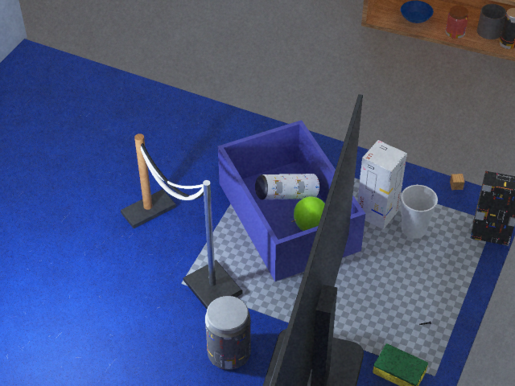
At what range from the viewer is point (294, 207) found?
218.1 cm

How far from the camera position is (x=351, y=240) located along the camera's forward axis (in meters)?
2.057

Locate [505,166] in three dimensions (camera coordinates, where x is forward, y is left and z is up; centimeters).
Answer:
(321.0, -80.0, 8.4)

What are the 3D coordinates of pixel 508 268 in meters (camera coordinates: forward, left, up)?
(2.933, -0.741, -0.222)

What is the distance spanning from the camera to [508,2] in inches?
133.70

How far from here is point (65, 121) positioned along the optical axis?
2373 millimetres

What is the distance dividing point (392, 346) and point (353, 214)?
10.99 inches

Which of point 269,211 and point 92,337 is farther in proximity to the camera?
point 269,211

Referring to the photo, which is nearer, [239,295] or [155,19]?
[239,295]

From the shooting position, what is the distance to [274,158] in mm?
2236

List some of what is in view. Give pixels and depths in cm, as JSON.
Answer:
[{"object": "cup", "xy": [417, 210], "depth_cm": 213.5}, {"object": "sponge", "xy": [400, 367], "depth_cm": 187.5}]

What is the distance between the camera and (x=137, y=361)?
1921mm

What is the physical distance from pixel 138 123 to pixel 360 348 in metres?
0.802

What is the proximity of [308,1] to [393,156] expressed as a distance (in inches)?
74.24

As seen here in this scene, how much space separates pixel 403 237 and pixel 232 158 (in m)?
0.406

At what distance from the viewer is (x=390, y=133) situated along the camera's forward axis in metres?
3.316

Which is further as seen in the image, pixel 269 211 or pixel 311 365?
pixel 269 211

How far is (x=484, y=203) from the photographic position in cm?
203.6
